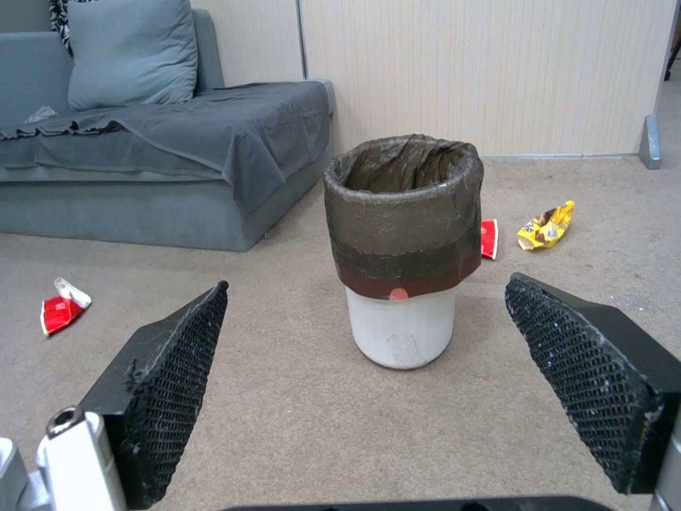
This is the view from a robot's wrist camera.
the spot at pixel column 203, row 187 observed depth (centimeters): 105.1
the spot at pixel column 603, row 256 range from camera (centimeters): 84.5
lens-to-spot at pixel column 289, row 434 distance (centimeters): 56.7
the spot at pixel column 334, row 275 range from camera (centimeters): 93.1
